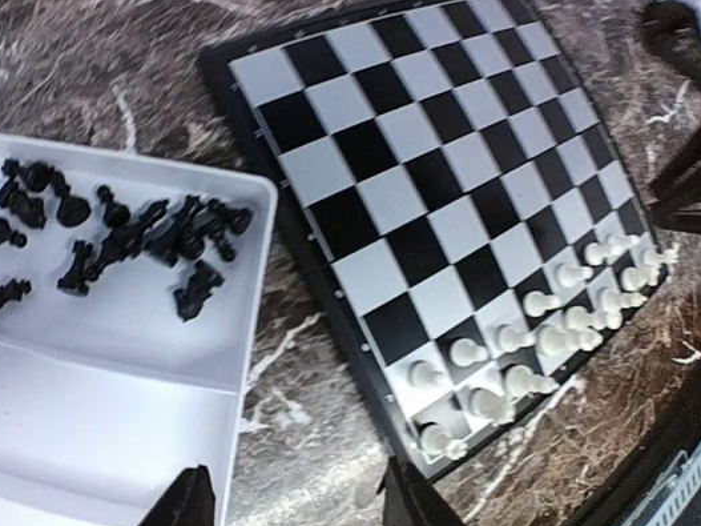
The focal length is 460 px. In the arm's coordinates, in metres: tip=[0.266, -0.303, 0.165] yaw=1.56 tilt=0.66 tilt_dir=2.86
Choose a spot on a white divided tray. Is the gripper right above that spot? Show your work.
White divided tray: pixel (35, 428)
Spot straight below the gripper: (242, 406)
Gap right in the image ≈ -0.114 m
Gap up in the image ≈ -0.017 m
Image right, in the arm's axes = (cos(yaw), sin(yaw)) = (cos(1.56), sin(1.56)) = (0.011, 1.000)
Image up, in the arm's axes = (-sin(yaw), cos(yaw)) = (-1.000, 0.011)
Move = gap right × image right + gap up × image up = -0.114 × (0.011, 1.000) + (-0.017) × (-1.000, 0.011) = (0.016, -0.114) m
Goal = tip + move = (0.266, -0.303) + (0.016, -0.114) = (0.282, -0.417) m
Distance to move = √(0.016² + (-0.114)²) = 0.115 m
Lined up (within 0.02 m)? 0.115 ≥ 0.02, so no
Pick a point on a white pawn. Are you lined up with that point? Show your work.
White pawn: pixel (466, 352)
Spot straight below the gripper: (242, 406)
Gap right in the image ≈ 0.123 m
Gap up in the image ≈ 0.023 m
Image right, in the arm's axes = (cos(yaw), sin(yaw)) = (cos(1.56), sin(1.56)) = (0.011, 1.000)
Image up, in the arm's axes = (-sin(yaw), cos(yaw)) = (-1.000, 0.011)
Move = gap right × image right + gap up × image up = 0.123 × (0.011, 1.000) + 0.023 × (-1.000, 0.011) = (-0.022, 0.123) m
Goal = tip + move = (0.266, -0.303) + (-0.022, 0.123) = (0.244, -0.180) m
Distance to move = √((-0.022)² + 0.123²) = 0.125 m
Lined up (within 0.02 m)? 0.125 ≥ 0.02, so no
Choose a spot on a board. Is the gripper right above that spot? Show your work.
Board: pixel (430, 136)
Spot straight below the gripper: (242, 406)
Gap right in the image ≈ 0.111 m
Gap up in the image ≈ 0.151 m
Image right, in the arm's axes = (cos(yaw), sin(yaw)) = (cos(1.56), sin(1.56)) = (0.011, 1.000)
Image up, in the arm's axes = (-sin(yaw), cos(yaw)) = (-1.000, 0.011)
Move = gap right × image right + gap up × image up = 0.111 × (0.011, 1.000) + 0.151 × (-1.000, 0.011) = (-0.150, 0.113) m
Goal = tip + move = (0.266, -0.303) + (-0.150, 0.113) = (0.116, -0.190) m
Distance to move = √((-0.150)² + 0.113²) = 0.188 m
Lined up (within 0.02 m)? 0.188 ≥ 0.02, so no
